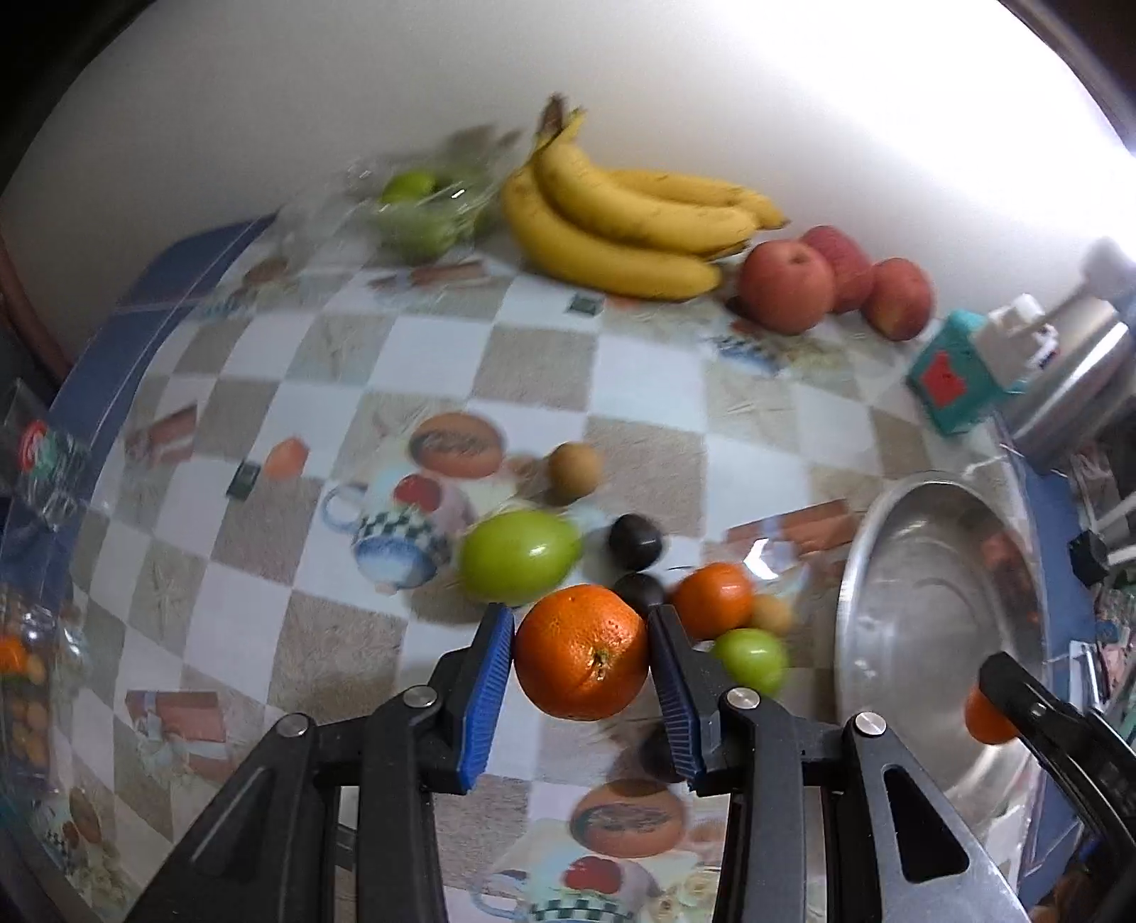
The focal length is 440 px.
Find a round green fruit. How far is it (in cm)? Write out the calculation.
Location: (515, 556)
Endpoints: (459, 557), (579, 557)
Apparent size = 579 − 459 = 120 px
Physical size ≈ 5.0 cm
Distance = focal length × physical size / apparent size = 440 × 5.0 / 120 = 18.3 cm
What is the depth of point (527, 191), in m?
0.254
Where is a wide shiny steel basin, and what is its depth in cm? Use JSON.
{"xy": [936, 591], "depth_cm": 20.8}
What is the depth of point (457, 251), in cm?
30.0
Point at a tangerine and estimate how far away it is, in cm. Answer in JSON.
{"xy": [581, 652], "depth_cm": 9.7}
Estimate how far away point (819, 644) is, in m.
0.192
